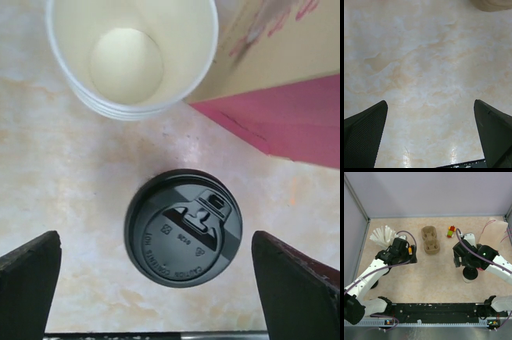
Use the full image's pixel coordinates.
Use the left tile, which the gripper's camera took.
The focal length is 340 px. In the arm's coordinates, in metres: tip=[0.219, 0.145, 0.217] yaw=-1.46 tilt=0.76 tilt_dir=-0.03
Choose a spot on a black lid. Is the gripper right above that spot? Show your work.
Black lid: pixel (183, 228)
Going straight down, the gripper lands at: (141, 203)
Gap right in the picture ≈ 0.030 m
Gap up in the picture ≈ -0.017 m
Picture right, in the arm's axes = (cos(yaw), sin(yaw)) = (cos(-1.46), sin(-1.46)) = (0.111, -0.994)
Picture up, in the arm's axes = (-sin(yaw), cos(yaw)) = (0.994, 0.111)
Move = gap right × picture right + gap up × picture up = 0.030 × (0.111, -0.994) + (-0.017) × (0.994, 0.111) = (-0.014, -0.032) m
Goal = tip + move = (0.219, 0.145) + (-0.014, -0.032) = (0.205, 0.113) m
Length of the move = √((-0.014)² + (-0.032)²) = 0.035 m
Lined up (within 0.02 m)? 0.035 ≥ 0.02, so no
